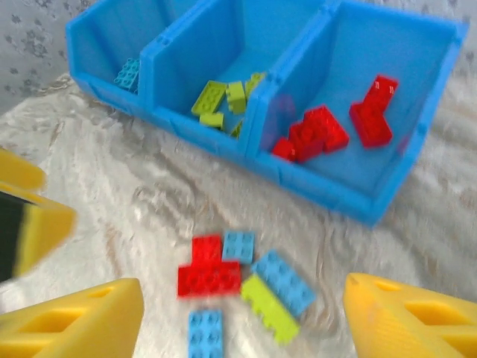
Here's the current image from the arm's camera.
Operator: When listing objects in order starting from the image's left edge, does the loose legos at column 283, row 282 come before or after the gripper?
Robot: After
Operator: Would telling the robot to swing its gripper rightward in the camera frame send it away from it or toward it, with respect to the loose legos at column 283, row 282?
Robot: Toward it
